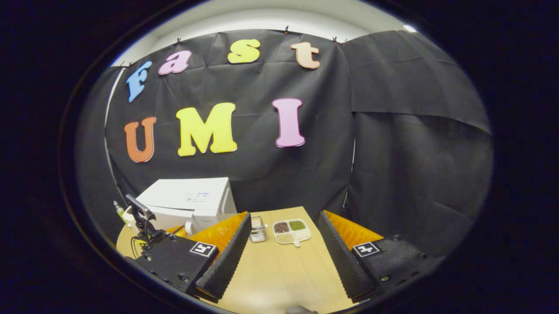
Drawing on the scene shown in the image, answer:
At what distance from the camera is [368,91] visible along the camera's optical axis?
23.28 inches

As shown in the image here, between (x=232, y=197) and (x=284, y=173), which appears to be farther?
(x=284, y=173)

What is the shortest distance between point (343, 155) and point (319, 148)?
0.19 meters

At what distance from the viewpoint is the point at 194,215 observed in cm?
33.1

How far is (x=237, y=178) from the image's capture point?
2.456 ft

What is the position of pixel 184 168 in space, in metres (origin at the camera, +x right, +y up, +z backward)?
(-0.548, -0.048, -0.656)

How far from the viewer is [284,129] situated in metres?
0.73

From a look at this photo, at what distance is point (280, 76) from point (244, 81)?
0.20 meters

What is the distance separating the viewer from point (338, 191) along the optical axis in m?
0.91

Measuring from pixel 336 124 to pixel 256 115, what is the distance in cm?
48.0

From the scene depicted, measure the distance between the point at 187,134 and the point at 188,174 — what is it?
25.8 cm

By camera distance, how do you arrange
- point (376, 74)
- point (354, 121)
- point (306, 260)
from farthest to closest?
point (354, 121)
point (376, 74)
point (306, 260)

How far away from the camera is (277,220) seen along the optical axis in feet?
2.16

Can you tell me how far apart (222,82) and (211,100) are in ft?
0.43

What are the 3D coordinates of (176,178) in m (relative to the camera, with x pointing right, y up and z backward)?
(-0.602, -0.115, -0.636)

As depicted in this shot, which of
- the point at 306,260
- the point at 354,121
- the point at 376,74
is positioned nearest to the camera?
the point at 306,260

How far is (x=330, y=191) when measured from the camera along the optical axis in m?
0.89

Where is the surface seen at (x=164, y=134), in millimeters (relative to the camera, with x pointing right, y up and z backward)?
(-652, 168, -572)

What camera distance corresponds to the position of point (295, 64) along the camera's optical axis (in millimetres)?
637

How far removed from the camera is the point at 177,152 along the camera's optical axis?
62.8 centimetres

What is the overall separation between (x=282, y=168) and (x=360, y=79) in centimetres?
80.1

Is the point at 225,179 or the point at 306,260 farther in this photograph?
the point at 225,179
